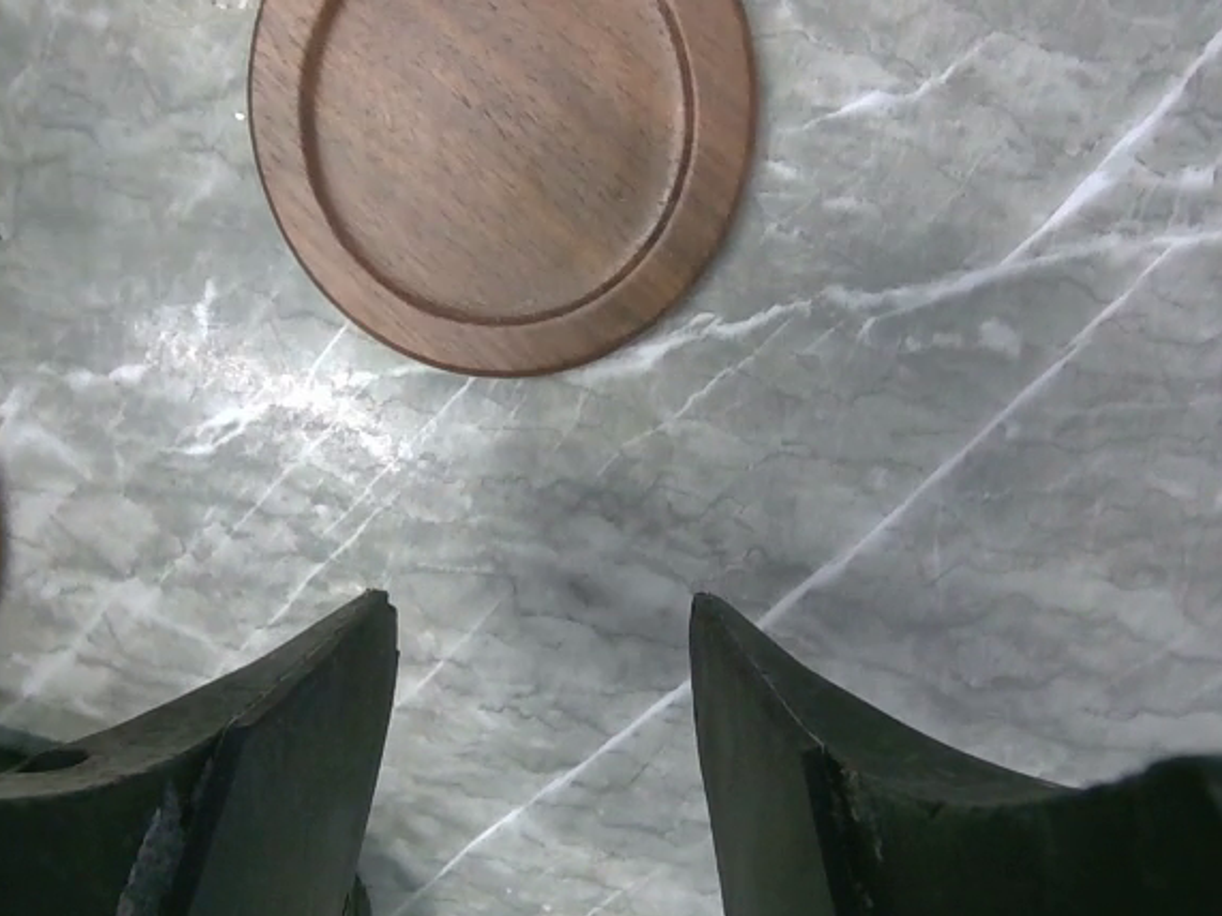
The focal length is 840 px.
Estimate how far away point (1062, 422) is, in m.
0.161
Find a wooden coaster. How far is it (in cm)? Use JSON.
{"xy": [501, 161], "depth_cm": 14.9}
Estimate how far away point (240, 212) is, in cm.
16.1
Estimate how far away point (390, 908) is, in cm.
21.5
